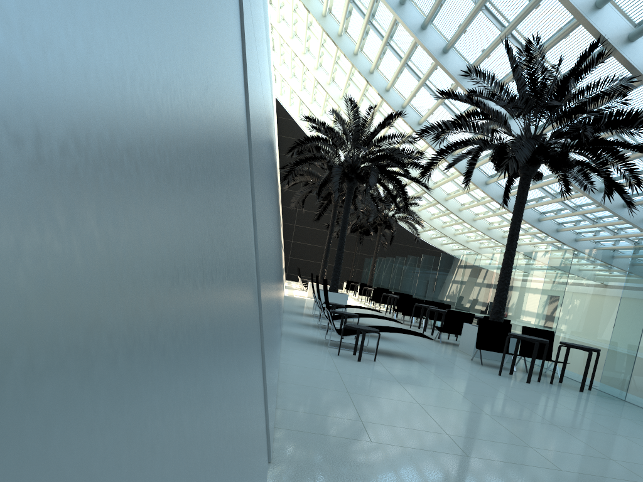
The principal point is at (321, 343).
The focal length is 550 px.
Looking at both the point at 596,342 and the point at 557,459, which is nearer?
the point at 557,459

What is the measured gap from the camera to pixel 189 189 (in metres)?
1.13

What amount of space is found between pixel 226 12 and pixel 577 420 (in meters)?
6.35

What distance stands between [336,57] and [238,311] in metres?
25.9

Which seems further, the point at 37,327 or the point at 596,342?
the point at 596,342

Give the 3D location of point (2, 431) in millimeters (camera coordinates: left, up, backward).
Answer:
(210, -59, -361)

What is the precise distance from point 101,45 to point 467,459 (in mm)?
4290

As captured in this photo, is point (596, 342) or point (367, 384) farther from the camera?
point (596, 342)

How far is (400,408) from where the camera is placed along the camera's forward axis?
5.85 meters

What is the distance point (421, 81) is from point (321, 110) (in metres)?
15.0

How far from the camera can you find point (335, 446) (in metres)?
4.19

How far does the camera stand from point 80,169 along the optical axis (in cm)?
53

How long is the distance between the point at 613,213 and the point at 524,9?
26.2 ft

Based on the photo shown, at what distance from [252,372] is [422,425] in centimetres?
305

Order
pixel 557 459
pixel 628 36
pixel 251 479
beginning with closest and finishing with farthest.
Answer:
1. pixel 251 479
2. pixel 557 459
3. pixel 628 36

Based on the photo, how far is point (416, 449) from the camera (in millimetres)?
4475

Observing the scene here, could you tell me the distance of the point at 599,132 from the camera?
1108 cm

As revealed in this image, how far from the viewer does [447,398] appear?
22.5 feet

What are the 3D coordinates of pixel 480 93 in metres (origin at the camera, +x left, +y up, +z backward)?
(-3.75, 5.90, -12.94)

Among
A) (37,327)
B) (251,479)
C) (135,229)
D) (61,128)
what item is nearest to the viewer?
(37,327)

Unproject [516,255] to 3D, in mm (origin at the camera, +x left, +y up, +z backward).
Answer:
(-5202, 2341, -14606)

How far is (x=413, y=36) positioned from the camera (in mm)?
16816

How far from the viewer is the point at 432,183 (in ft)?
96.2
